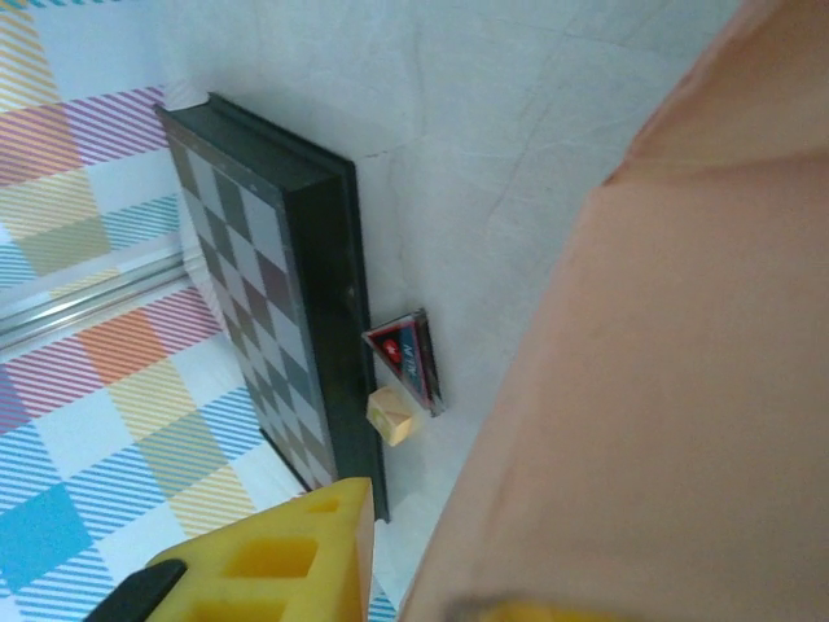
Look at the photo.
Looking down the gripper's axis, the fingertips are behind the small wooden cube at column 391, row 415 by 8.0 in.
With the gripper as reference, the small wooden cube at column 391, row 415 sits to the left.
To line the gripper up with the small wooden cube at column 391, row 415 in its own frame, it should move 0.5 in to the left and 5.3 in down.
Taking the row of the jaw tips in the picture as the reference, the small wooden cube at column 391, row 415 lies above it.
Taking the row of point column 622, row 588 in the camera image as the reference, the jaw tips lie above it.
